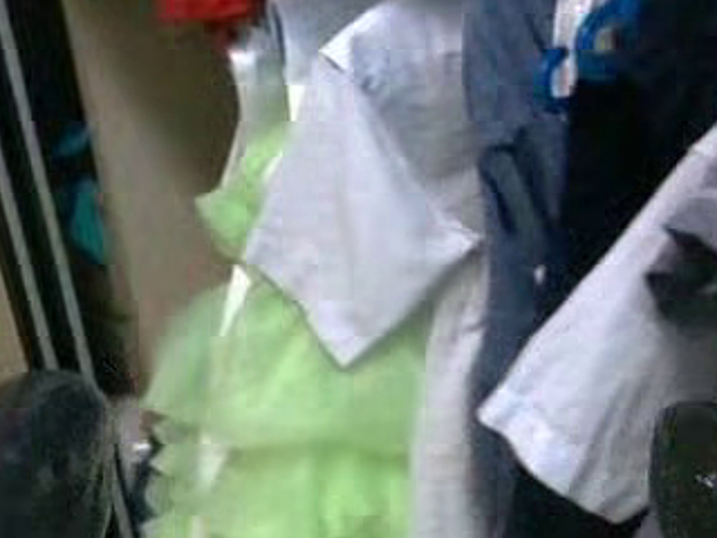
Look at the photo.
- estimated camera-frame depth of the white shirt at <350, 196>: 58.7 centimetres
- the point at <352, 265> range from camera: 59.3 centimetres
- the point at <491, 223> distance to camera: 55.2 centimetres
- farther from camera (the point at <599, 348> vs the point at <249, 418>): The point at <249, 418>
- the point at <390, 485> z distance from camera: 62.6 centimetres
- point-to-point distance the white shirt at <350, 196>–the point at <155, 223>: 40.9 centimetres
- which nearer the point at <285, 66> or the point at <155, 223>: The point at <285, 66>
